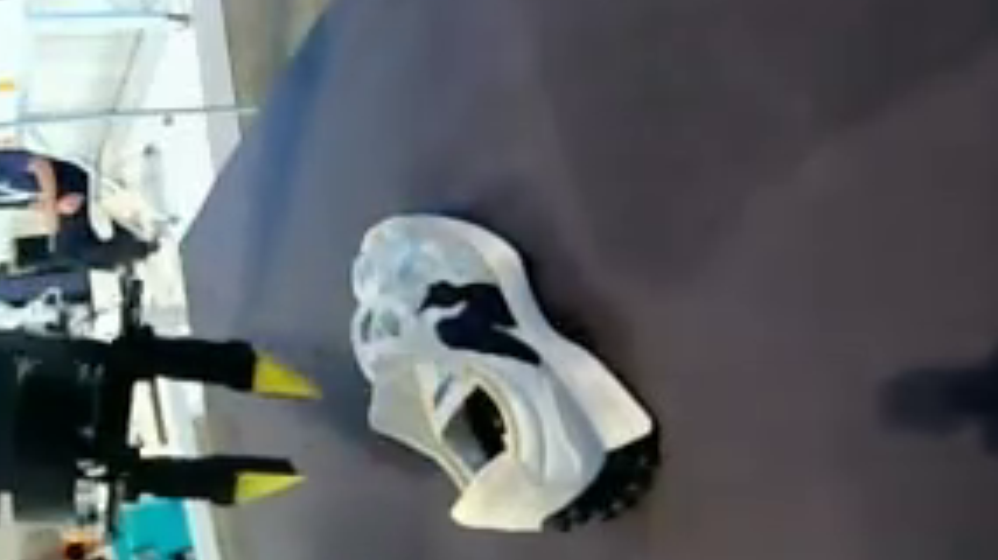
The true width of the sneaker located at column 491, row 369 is 123 mm.
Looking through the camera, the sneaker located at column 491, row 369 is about 429 mm away.
